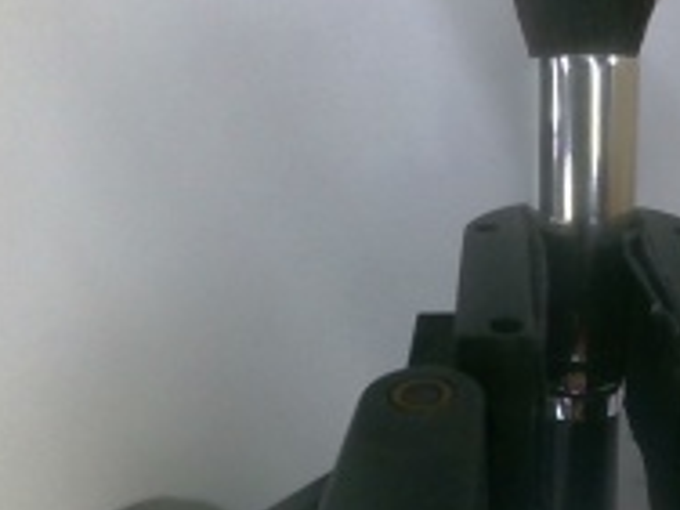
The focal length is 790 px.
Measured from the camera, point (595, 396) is 3 inches away.
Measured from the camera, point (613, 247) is 3 inches away.
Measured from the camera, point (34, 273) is 6 inches away.
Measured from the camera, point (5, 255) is 6 inches away.
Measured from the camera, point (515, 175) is 5 inches away.
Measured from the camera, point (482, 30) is 5 inches away.
